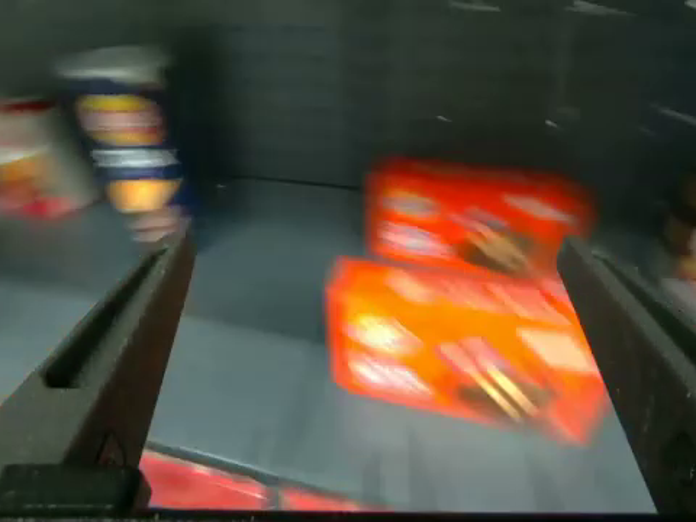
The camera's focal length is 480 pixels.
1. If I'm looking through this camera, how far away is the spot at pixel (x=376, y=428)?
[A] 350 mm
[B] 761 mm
[A] 350 mm
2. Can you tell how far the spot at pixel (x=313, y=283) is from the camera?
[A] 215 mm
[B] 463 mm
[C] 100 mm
[B] 463 mm
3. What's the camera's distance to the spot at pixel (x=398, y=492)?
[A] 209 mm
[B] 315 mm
[B] 315 mm
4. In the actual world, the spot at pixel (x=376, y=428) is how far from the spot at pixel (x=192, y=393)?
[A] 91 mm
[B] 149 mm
[B] 149 mm
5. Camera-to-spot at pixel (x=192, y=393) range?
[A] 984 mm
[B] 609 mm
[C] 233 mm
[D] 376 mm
[D] 376 mm
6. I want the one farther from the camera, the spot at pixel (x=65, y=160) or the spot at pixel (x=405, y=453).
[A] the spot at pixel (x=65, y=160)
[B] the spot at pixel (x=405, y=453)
[A] the spot at pixel (x=65, y=160)
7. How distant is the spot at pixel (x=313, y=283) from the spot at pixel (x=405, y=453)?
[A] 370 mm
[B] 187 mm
[B] 187 mm
